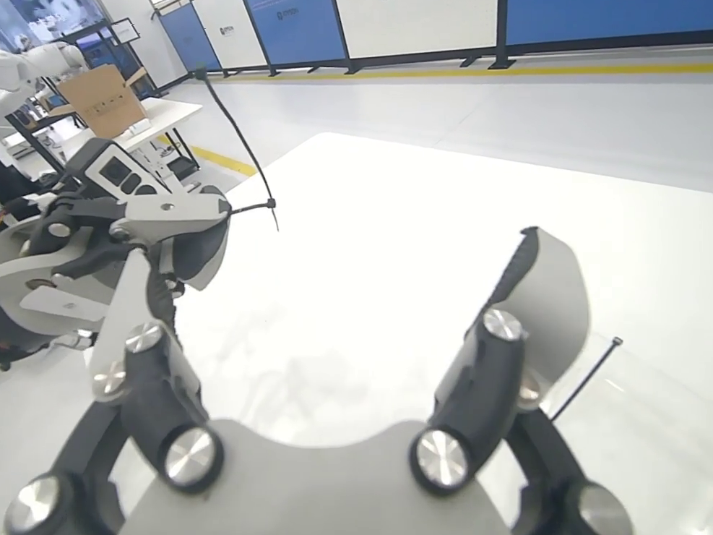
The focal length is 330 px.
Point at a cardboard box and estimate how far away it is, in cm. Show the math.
Pixel: (100, 94)
Edges: (80, 116), (126, 84)
Span in pixels = √((126 − 80)² + (116 − 84)²) = 56 px
True span ≈ 23.5 cm
Distance = focal length × true span / span in pixels = 330 × 23.5 / 56 = 138.5 cm
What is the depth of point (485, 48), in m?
2.189
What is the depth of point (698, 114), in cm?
130.9
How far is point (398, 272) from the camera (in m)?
0.377
